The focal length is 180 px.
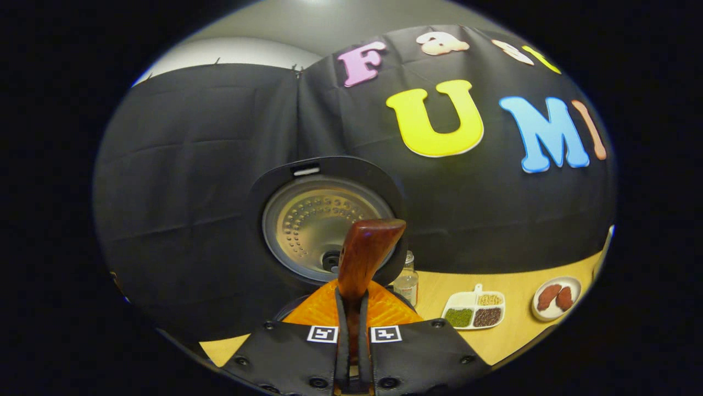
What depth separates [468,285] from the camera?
39.8 cm

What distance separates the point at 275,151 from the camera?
0.821 metres

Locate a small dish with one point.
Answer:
(555,297)

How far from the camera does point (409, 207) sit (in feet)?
2.031

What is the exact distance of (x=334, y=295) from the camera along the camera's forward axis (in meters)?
0.100

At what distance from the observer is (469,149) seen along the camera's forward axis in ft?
1.557

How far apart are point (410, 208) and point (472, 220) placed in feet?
0.785

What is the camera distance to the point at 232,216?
62.6cm

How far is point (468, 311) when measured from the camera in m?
0.280

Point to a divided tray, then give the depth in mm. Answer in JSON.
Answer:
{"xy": [474, 309], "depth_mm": 277}

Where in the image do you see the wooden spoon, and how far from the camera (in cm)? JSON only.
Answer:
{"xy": [362, 258], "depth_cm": 8.5}

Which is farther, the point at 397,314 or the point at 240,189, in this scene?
the point at 240,189

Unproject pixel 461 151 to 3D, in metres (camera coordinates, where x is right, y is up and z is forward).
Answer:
(0.365, 0.192, 0.490)

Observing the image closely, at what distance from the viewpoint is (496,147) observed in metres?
0.422

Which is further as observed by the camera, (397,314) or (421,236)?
(421,236)

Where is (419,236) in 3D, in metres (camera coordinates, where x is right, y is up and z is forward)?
(0.248, -0.147, 0.614)

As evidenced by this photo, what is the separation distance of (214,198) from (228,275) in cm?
38.3

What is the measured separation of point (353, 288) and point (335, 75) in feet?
3.707

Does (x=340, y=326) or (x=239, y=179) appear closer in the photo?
(x=340, y=326)

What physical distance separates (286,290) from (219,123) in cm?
101.5
